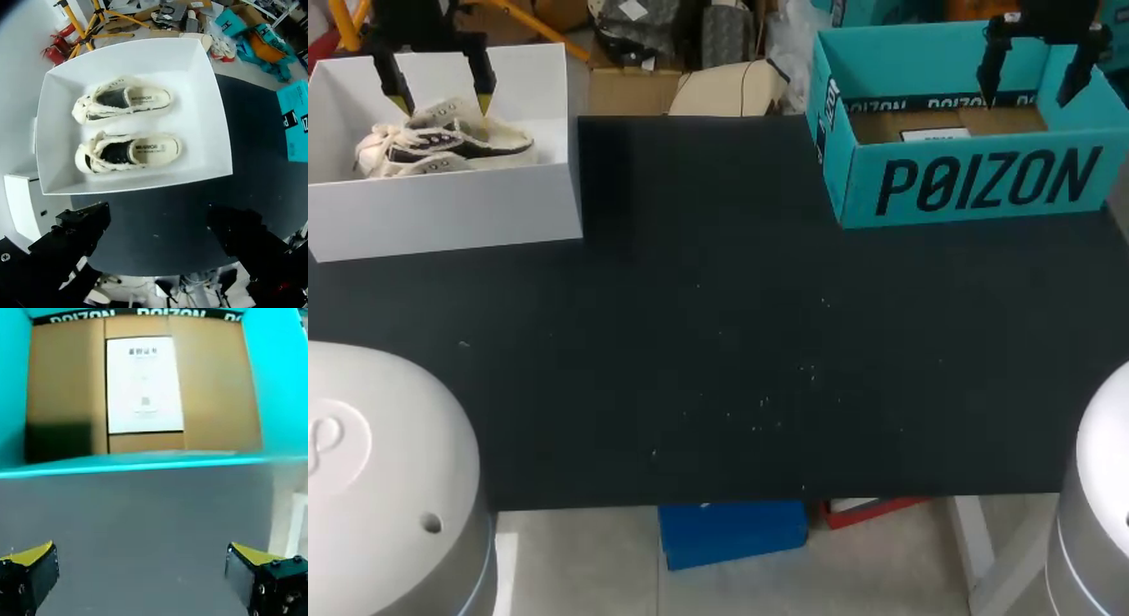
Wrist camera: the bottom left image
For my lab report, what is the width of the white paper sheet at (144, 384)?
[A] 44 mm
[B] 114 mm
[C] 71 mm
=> B
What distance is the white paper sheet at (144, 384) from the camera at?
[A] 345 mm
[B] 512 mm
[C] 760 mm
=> A
